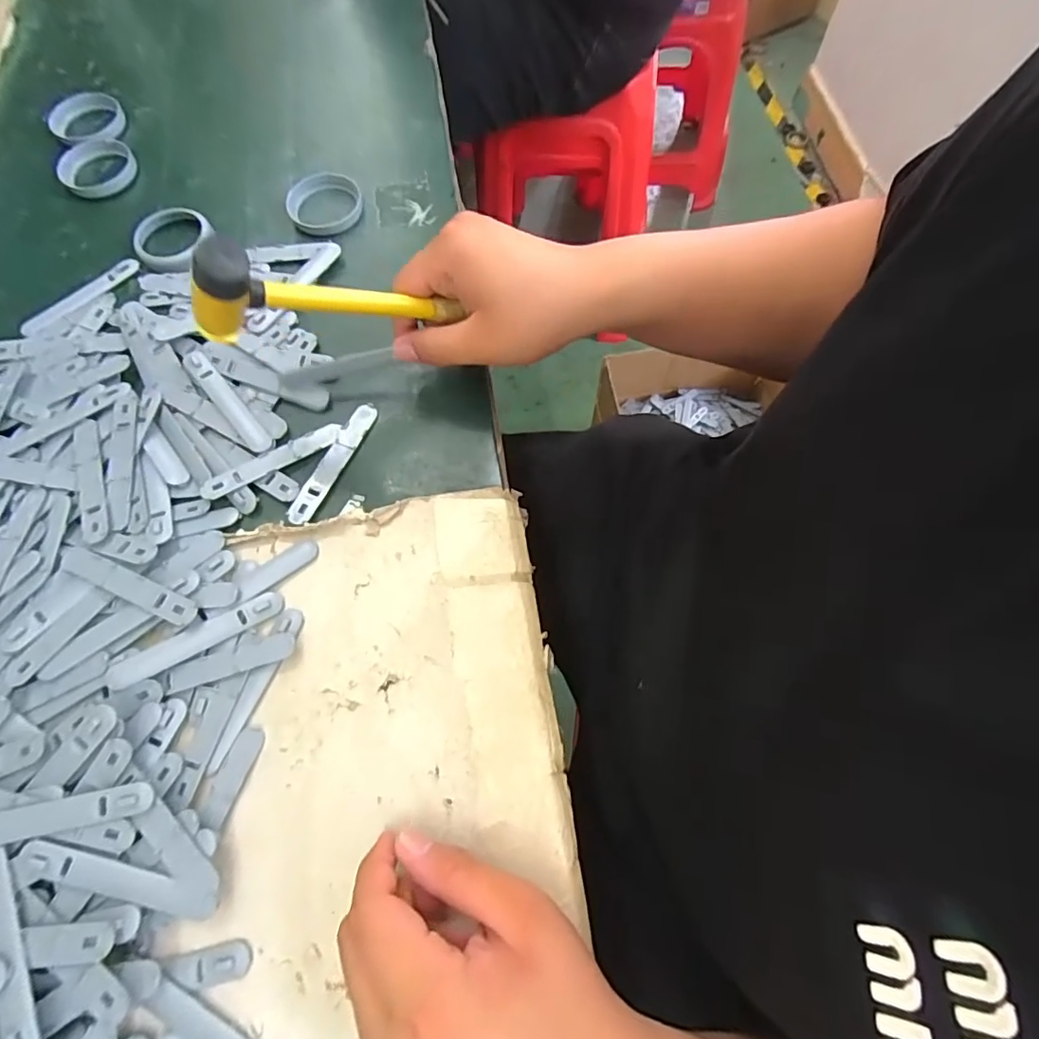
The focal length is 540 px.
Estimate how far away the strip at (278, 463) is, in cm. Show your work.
Edge pixels: (200, 495), (340, 430)
True span ≈ 10.1 cm
Apparent span = √((340 − 200)² + (495 − 430)²) = 154 px
Distance from the camera = focal length × true span ÷ apparent span = 540 × 10.1 ÷ 154 = 35.4 cm
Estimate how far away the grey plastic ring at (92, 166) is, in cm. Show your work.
Edge pixels: (55, 169), (138, 169)
True span ≈ 7.0 cm
Apparent span = 138 − 55 = 83 px
Distance from the camera = focal length × true span ÷ apparent span = 540 × 7.0 ÷ 83 = 45.5 cm
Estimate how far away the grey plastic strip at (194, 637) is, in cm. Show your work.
Edge pixels: (105, 683), (283, 599)
True span ≈ 11.2 cm
Apparent span = √((283 − 105)² + (683 − 599)²) = 197 px
Distance from the camera = focal length × true span ÷ apparent span = 540 × 11.2 ÷ 197 = 30.7 cm
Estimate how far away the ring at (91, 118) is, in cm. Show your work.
Edge pixels: (46, 122), (125, 113)
True span ≈ 7.0 cm
Apparent span = √((125 − 46)² + (122 − 113)²) = 80 px
Distance from the camera = focal length × true span ÷ apparent span = 540 × 7.0 ÷ 80 = 47.2 cm
